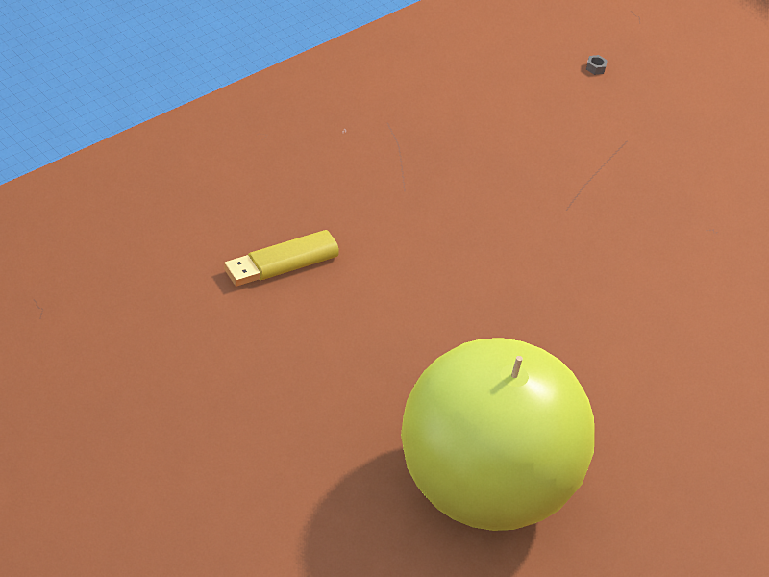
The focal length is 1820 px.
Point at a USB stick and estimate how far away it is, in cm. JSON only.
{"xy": [282, 258], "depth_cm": 81.1}
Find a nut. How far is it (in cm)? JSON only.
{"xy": [596, 64], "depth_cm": 95.2}
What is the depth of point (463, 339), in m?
0.804
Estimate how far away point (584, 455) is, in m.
0.703
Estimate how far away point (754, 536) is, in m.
0.749
